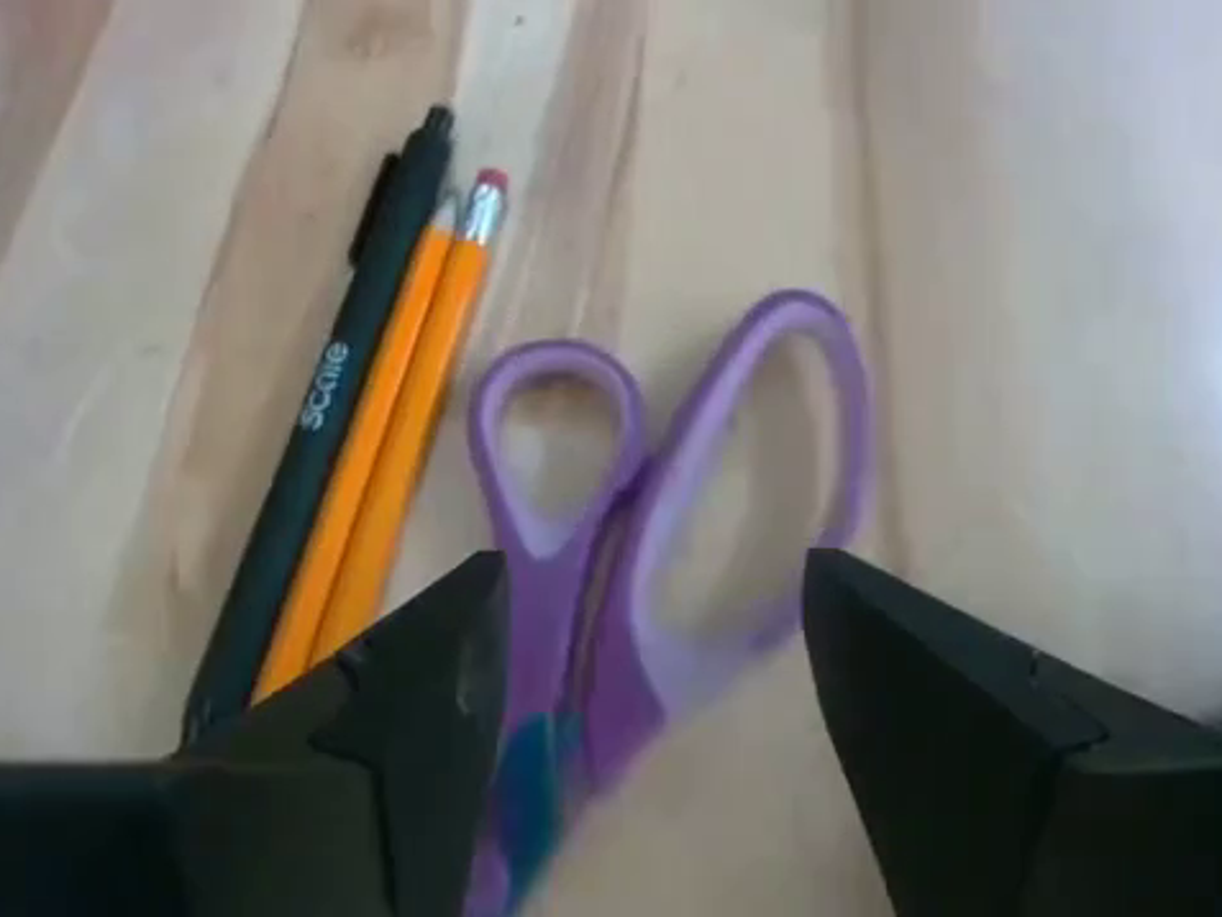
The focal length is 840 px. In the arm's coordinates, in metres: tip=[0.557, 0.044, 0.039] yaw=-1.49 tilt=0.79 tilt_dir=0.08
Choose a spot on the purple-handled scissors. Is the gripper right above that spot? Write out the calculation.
Purple-handled scissors: at (580, 726)
Spot straight below the gripper: (661, 647)
Error right in the image ≈ -0.013 m
Error up in the image ≈ -0.012 m
Image right, in the arm's axes = (cos(yaw), sin(yaw)) = (cos(-1.49), sin(-1.49)) = (0.081, -0.997)
Image up, in the arm's axes = (-sin(yaw), cos(yaw)) = (0.997, 0.081)
Move = error right * image right + error up * image up = -0.013 * (0.081, -0.997) + (-0.012) * (0.997, 0.081) = (-0.013, 0.012) m
Target = tip + move = (0.557, 0.044) + (-0.013, 0.012) = (0.544, 0.056) m
Distance to move = sqrt((-0.013)^2 + 0.012^2) = 0.018 m
Lined up (within 0.02 m)? 0.018 < 0.02, so yes
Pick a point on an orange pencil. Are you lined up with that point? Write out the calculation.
Orange pencil: at (357, 592)
Spot straight below the gripper: (661, 647)
Error right in the image ≈ -0.052 m
Error up in the image ≈ 0.008 m
Image right, in the arm's axes = (cos(yaw), sin(yaw)) = (cos(-1.49), sin(-1.49)) = (0.081, -0.997)
Image up, in the arm's axes = (-sin(yaw), cos(yaw)) = (0.997, 0.081)
Move = error right * image right + error up * image up = -0.052 * (0.081, -0.997) + 0.008 * (0.997, 0.081) = (0.004, 0.052) m
Target = tip + move = (0.557, 0.044) + (0.004, 0.052) = (0.561, 0.096) m
Distance to move = sqrt(0.004^2 + 0.052^2) = 0.052 m
Lined up (within 0.02 m)? 0.052 >= 0.02, so no
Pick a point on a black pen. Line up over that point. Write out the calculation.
Black pen: at (413, 172)
Spot straight below the gripper: (661, 647)
Error right in the image ≈ -0.049 m
Error up in the image ≈ 0.095 m
Image right, in the arm's axes = (cos(yaw), sin(yaw)) = (cos(-1.49), sin(-1.49)) = (0.081, -0.997)
Image up, in the arm's axes = (-sin(yaw), cos(yaw)) = (0.997, 0.081)
Move = error right * image right + error up * image up = -0.049 * (0.081, -0.997) + 0.095 * (0.997, 0.081) = (0.091, 0.057) m
Target = tip + move = (0.557, 0.044) + (0.091, 0.057) = (0.648, 0.101) m
Distance to move = sqrt(0.091^2 + 0.057^2) = 0.107 m
Lined up to begin with (within 0.02 m)? 0.107 >= 0.02, so no
